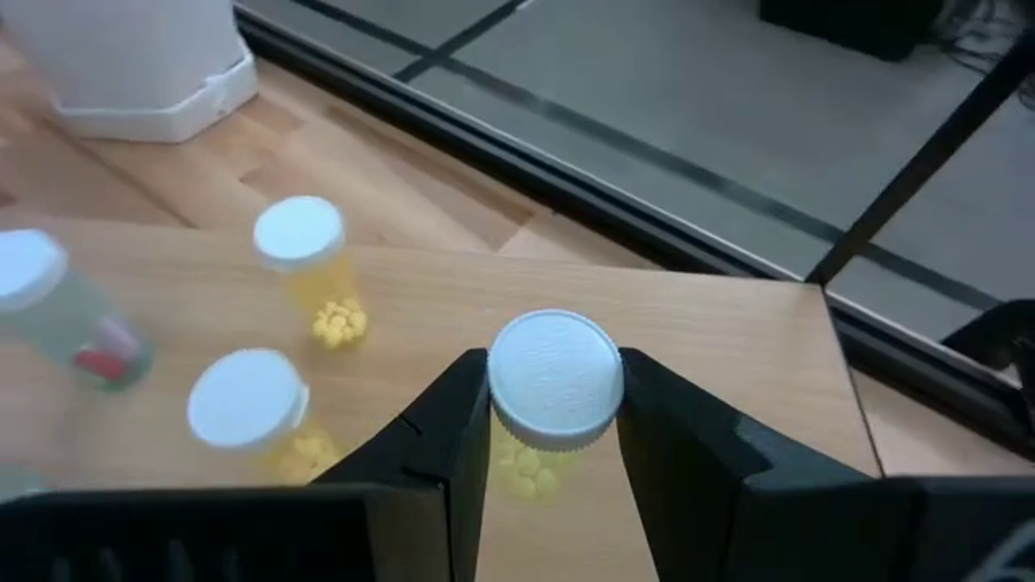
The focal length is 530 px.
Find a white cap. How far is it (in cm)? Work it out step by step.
Pixel: (555, 375)
Opposite edges: (555, 309), (555, 451)
Size in the image = 451 - 309 = 142 px
Actual size: about 2.7 cm
Depth = focal length * actual size / size in the image = 530 * 2.7 / 142 = 10.1 cm
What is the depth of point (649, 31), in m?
2.131
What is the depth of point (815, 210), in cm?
157.5
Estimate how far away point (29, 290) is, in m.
0.146
